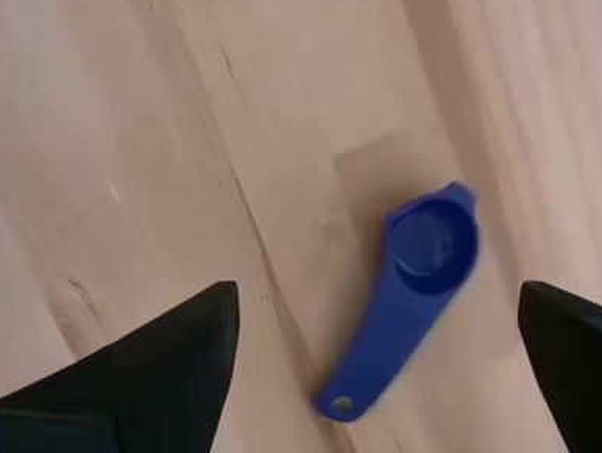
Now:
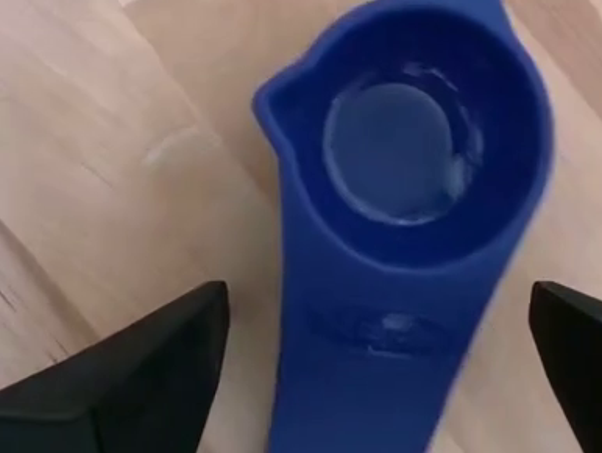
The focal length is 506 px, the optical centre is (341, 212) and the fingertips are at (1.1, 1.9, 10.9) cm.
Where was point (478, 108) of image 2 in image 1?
[453, 236]
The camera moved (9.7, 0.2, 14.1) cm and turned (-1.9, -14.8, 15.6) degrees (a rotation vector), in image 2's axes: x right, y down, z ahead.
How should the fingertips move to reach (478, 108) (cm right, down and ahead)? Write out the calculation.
Match in image 1: (453, 236)
Lens distortion: small
Corrected for the turn = (453, 236) rotated by (1.9, 14.8, -15.6) degrees = (601, 168)
Disparity in x = 601 − 478 = 123 px
Pixels from centre = 601 − 341 = 260 px
Depth = (focal length × move right − pixels from centre × move ahead) ÷ disparity = (506 × 9.7 − 260 × 14.1) ÷ 123 = (4908.2 − 3666) ÷ 123 = 1242.2 ÷ 123 = 10.1 cm
Right of the camera = (x − centre x) × depth ÷ focal length = (478 − 341) × 10.1 ÷ 506 = 2.7 cm
Down from the camera = (y − centre y) × depth ÷ focal length = (108 − 212) × 10.1 ÷ 506 = -2.1 cm
Offset = (right, down, depth) − fingertips = (2.7, -2.1, 10.1) − (1.1, 1.9, 10.9) = (1.6, -4.0, -0.8) cm
Between the fingers? no
